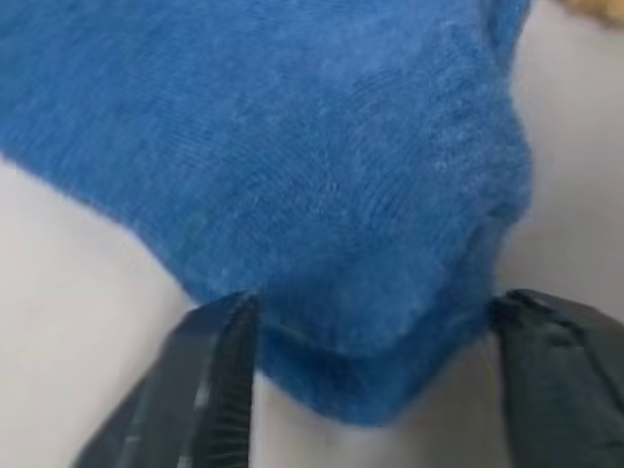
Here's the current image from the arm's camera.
what is distance of the fuzzy royal-blue sock at (276,133) to the camera
No need to be exact.
Answer:
about 12 cm
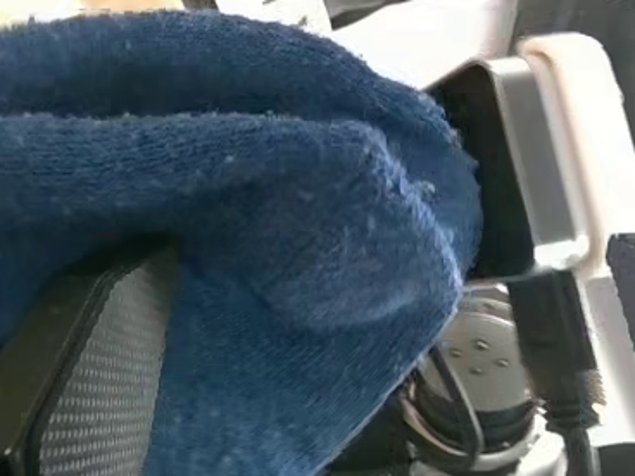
what is distance of the blue sock at (126,221) to the camera
No need to be exact.
Answer:
about 9 cm
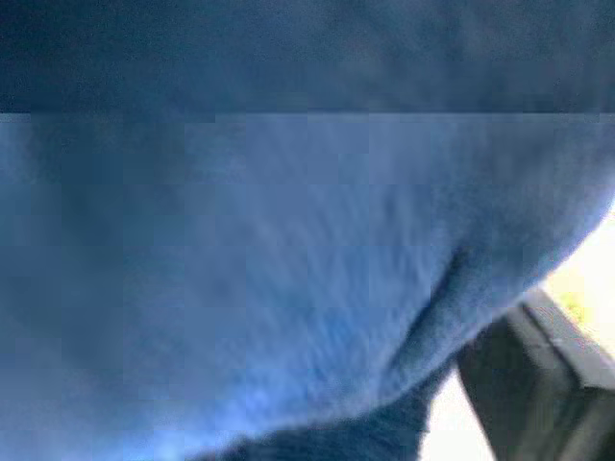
what is distance of point (529,349) to the camera
No need to be exact.
Answer:
about 7 cm
